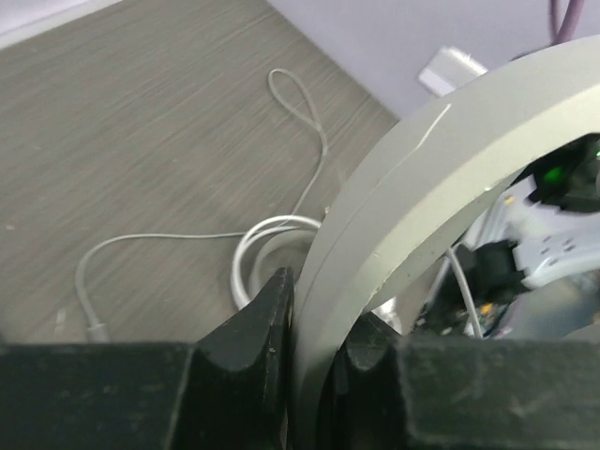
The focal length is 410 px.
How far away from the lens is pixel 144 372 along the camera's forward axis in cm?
3.3

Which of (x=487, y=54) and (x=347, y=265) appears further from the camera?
(x=487, y=54)

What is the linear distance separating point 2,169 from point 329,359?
21.89 inches

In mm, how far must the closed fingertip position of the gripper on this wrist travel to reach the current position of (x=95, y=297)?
409

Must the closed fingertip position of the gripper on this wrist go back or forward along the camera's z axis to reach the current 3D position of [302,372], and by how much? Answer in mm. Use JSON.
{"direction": "back", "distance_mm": 61}

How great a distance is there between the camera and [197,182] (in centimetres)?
59.1

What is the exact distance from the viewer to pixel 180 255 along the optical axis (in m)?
0.54

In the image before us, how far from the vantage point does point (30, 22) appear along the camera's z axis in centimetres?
59.5

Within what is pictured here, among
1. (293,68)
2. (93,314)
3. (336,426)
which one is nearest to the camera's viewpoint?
(336,426)

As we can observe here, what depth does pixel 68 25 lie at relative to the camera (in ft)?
2.03

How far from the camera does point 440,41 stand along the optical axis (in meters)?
0.72

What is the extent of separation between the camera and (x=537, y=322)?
2.375 ft

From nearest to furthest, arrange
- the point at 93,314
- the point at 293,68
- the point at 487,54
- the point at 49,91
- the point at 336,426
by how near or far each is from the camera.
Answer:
1. the point at 336,426
2. the point at 93,314
3. the point at 49,91
4. the point at 487,54
5. the point at 293,68

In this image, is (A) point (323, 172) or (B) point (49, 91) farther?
(A) point (323, 172)

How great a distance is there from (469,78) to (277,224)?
16.33 inches

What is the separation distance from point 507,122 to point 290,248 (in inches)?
21.27

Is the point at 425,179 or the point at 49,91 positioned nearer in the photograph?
the point at 425,179

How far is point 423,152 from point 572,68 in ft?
0.10

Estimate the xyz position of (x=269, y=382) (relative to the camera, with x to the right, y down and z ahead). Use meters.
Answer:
(-0.005, 0.027, 0.070)

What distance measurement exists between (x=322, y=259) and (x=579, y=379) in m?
0.06

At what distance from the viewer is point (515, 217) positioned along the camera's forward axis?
0.70 m

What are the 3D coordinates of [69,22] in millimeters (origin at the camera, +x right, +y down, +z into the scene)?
(-348, -306, 621)

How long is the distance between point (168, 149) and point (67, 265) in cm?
21.2

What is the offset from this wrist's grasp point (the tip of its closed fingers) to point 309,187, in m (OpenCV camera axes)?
(0.014, -0.081, 0.521)

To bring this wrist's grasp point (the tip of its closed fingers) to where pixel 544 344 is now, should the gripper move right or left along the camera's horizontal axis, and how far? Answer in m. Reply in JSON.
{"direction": "right", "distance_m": 0.018}

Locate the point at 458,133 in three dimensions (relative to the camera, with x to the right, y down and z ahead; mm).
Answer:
(31, -18, 78)

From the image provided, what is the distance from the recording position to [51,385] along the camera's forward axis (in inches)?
1.26
